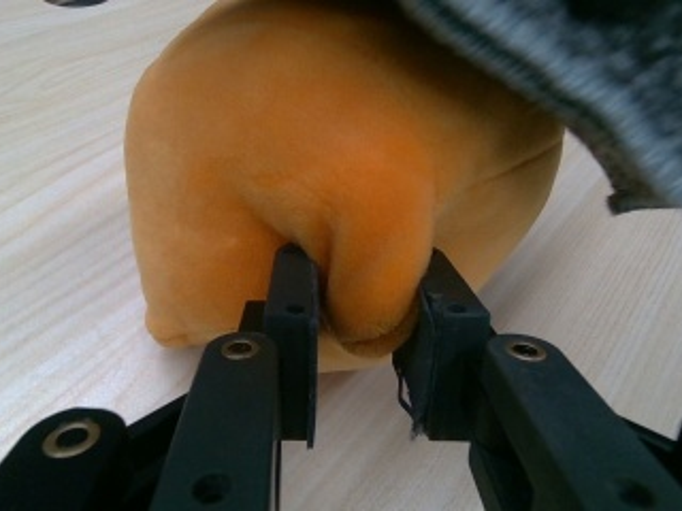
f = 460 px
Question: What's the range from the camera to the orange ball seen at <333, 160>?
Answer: 9.2 cm.

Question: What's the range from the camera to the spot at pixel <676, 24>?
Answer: 7.0 cm.

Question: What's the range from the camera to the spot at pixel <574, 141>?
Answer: 27.4 cm.

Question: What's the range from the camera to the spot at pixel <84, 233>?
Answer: 18.4 cm.

